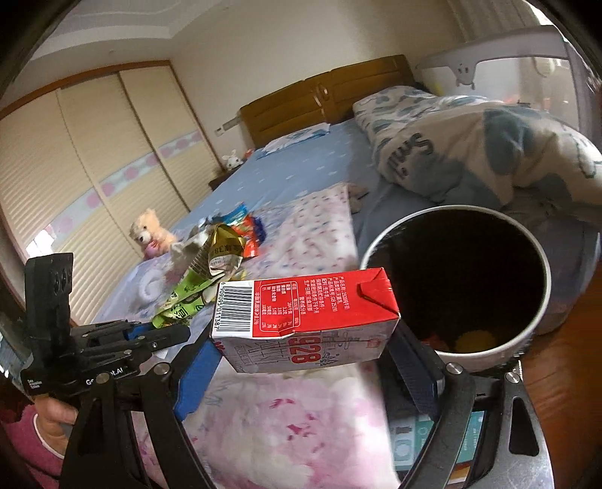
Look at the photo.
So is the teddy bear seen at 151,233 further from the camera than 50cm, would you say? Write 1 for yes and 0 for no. 1
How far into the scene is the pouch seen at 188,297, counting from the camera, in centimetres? Approximately 18.2cm.
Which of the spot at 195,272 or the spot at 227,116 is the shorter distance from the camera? The spot at 195,272.
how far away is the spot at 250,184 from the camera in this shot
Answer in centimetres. Approximately 123.3cm.
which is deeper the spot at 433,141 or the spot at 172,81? The spot at 172,81.
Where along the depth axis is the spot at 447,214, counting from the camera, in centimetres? Approximately 24.9cm.
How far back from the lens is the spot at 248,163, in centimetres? Approximately 191.3cm.
